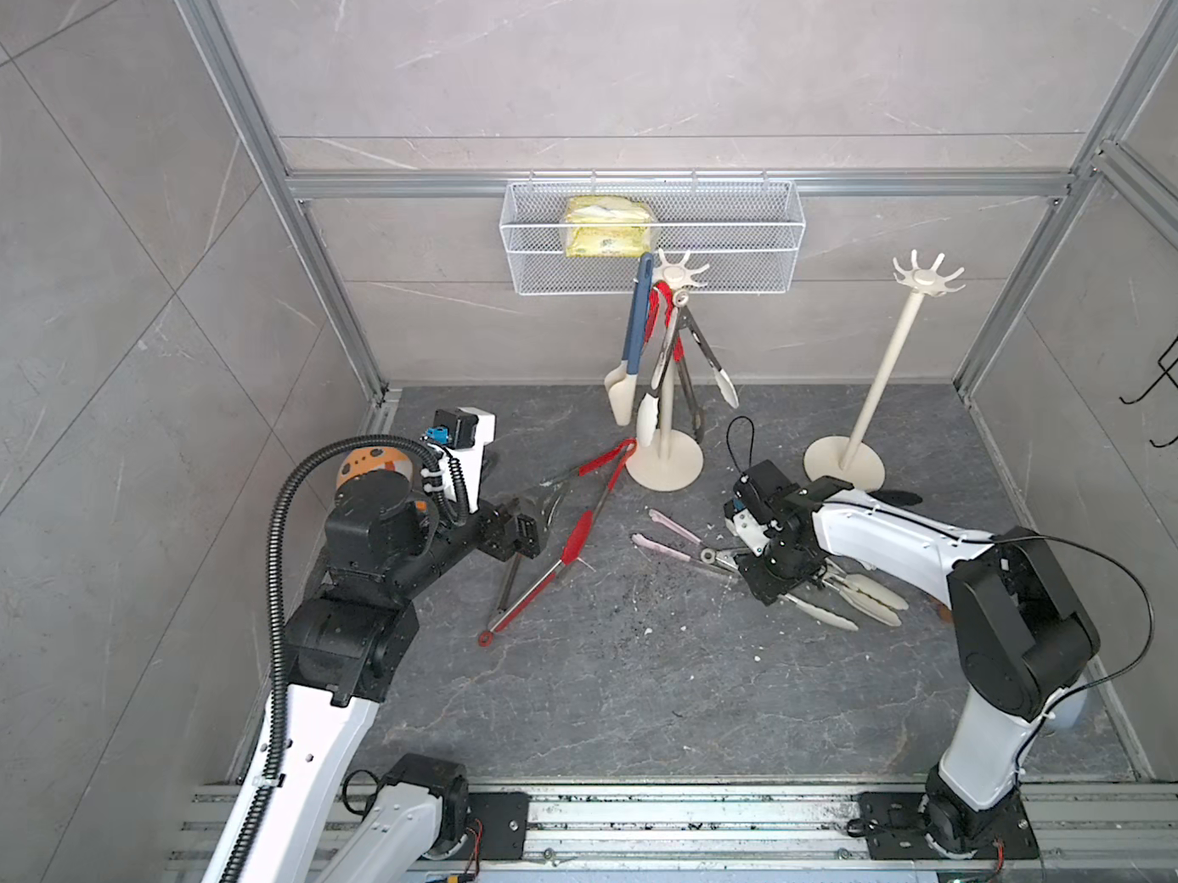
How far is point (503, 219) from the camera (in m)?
0.871
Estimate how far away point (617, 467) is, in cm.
109.0
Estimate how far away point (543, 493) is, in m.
0.585
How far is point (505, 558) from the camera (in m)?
0.589
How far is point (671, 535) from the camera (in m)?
1.012
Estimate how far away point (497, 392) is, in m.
1.236
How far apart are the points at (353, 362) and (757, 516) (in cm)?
84.6
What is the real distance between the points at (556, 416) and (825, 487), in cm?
62.0
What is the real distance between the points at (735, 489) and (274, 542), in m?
0.530
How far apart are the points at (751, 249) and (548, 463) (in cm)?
50.9
